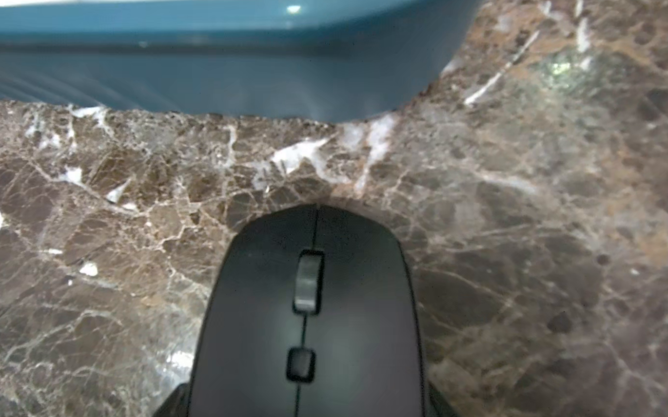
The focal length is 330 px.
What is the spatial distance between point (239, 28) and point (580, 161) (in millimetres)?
106

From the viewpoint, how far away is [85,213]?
123 mm

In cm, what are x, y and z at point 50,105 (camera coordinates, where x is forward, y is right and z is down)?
(13.3, -12.6, -4.3)

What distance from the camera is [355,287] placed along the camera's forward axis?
80mm

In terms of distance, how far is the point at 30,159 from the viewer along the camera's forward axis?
130 mm

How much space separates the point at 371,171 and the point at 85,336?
123mm

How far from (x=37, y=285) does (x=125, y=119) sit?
7.3cm

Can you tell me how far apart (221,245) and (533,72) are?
0.117m

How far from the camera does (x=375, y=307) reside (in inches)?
3.06

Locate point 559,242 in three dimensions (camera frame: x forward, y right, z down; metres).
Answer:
(0.105, 0.066, 0.010)

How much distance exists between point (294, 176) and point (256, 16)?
0.068 metres

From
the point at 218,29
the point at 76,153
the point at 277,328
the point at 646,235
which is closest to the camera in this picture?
the point at 218,29

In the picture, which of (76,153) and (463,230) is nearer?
(463,230)

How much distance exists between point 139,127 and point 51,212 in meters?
0.051

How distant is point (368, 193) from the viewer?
11.3 cm

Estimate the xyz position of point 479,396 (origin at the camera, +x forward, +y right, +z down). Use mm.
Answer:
(100, 42, 51)

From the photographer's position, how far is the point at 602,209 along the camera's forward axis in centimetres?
10.5

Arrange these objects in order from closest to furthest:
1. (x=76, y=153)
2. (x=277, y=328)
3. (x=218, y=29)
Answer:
(x=218, y=29) → (x=277, y=328) → (x=76, y=153)

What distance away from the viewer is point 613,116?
0.109 metres

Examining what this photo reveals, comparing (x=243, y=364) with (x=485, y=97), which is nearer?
(x=243, y=364)

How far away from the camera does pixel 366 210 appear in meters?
0.112

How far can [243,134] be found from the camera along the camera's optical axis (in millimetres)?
121

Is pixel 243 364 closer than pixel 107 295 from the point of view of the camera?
Yes
